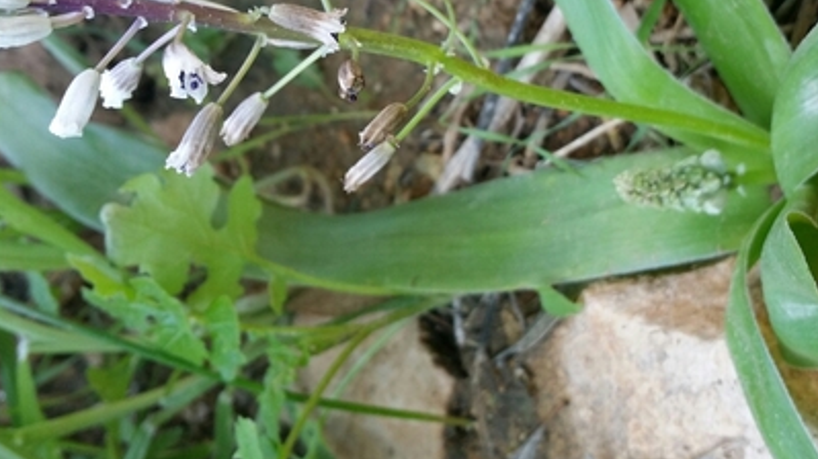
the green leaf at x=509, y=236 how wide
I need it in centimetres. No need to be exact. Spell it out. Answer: Three centimetres
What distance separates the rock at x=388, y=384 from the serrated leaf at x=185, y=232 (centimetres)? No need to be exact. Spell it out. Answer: Twelve centimetres
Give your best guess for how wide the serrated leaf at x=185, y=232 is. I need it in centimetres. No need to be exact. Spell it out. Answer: Three centimetres
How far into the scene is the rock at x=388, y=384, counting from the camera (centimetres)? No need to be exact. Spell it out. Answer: Fifty centimetres
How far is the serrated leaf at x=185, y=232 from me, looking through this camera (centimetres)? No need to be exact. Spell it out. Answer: Forty-one centimetres
